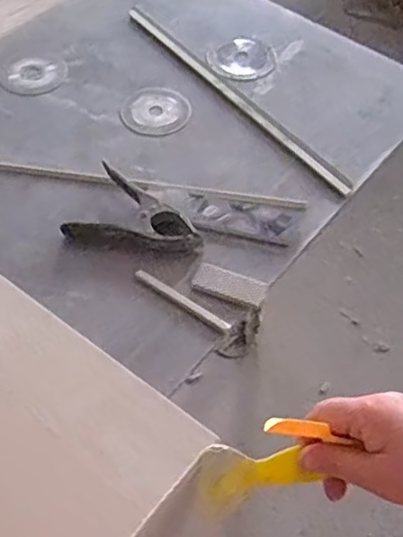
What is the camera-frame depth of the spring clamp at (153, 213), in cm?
77.0
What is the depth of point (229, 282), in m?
0.742
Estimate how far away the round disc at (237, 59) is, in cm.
97.2
